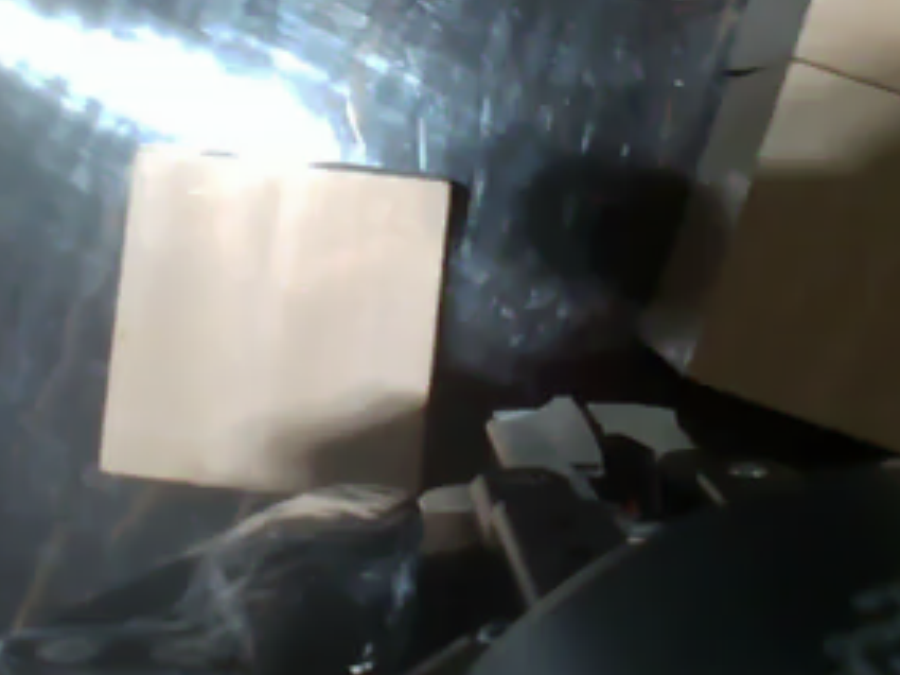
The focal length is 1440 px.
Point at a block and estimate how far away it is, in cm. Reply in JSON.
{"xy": [284, 256], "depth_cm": 26.1}
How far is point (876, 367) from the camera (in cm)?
25.6
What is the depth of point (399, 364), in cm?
26.1
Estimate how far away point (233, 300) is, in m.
0.262
